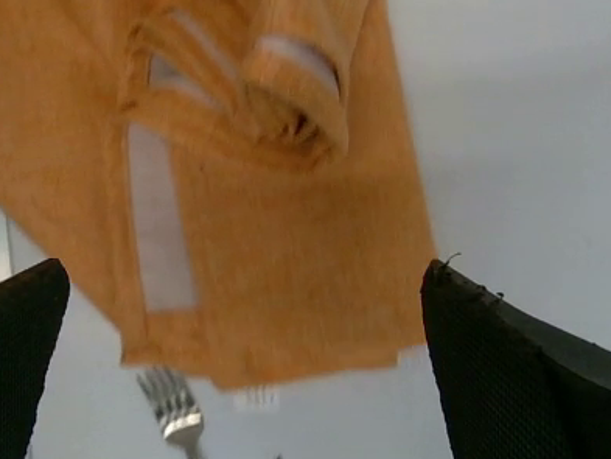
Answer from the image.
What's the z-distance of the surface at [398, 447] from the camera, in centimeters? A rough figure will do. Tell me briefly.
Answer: 40 cm, roughly.
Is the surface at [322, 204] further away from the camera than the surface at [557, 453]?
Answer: yes
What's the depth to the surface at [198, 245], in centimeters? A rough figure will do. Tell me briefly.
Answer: It's 33 cm away.
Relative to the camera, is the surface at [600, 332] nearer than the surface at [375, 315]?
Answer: no
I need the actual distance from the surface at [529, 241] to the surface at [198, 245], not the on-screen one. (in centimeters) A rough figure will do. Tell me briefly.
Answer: That's roughly 21 cm.
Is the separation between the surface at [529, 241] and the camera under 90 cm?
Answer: yes
